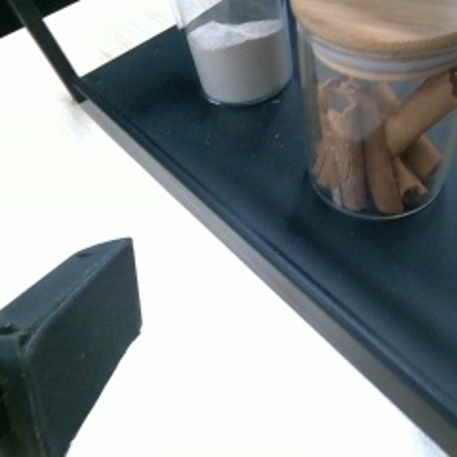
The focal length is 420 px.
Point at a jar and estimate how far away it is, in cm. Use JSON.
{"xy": [235, 29], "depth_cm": 20.5}
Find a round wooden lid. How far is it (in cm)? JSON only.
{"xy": [406, 29], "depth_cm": 11.7}
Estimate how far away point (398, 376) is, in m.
0.14
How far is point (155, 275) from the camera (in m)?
0.19
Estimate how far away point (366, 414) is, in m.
0.15
